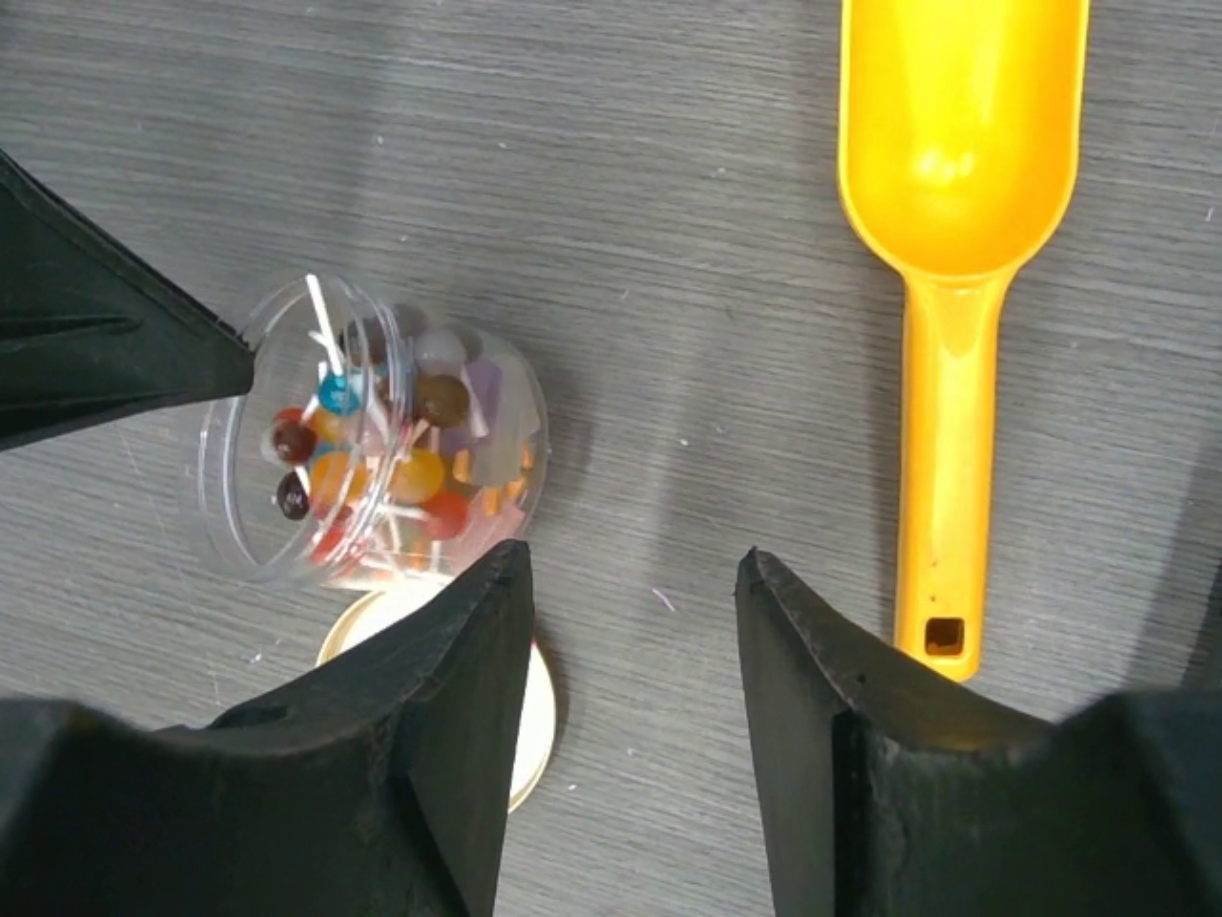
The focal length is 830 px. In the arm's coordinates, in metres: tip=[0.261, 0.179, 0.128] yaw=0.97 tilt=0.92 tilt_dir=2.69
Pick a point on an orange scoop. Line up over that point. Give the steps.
Orange scoop: at (959, 67)
Where the gripper would land: (708, 538)
Gap right in the picture: about 0.069 m
Gap up in the picture: about 0.119 m
Picture right, in the arm's axes = (cos(yaw), sin(yaw)) = (cos(0.97), sin(0.97)) = (0.565, 0.825)
Picture up, in the arm's axes = (-sin(yaw), cos(yaw)) = (-0.825, 0.565)
Move = gap right * picture right + gap up * picture up = 0.069 * (0.565, 0.825) + 0.119 * (-0.825, 0.565) = (-0.059, 0.124) m
Goal = tip + move = (0.261, 0.179) + (-0.059, 0.124) = (0.202, 0.303) m
Length of the move = sqrt((-0.059)^2 + 0.124^2) = 0.137 m
Lined up to begin with (within 0.02 m)? 0.137 >= 0.02, so no
